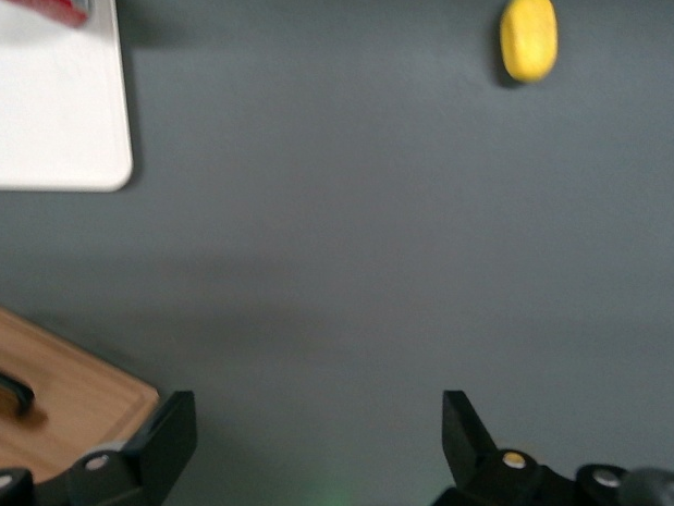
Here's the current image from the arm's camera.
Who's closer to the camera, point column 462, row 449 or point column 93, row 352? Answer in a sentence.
The closer one is point column 462, row 449.

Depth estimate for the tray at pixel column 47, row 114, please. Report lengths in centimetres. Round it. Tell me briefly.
About 48 cm from the camera.

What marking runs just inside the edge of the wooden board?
A groove along the border.

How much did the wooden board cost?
Can't tell from the photo.

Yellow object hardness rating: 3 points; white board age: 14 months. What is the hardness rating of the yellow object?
3 points

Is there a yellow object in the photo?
Yes, there is.

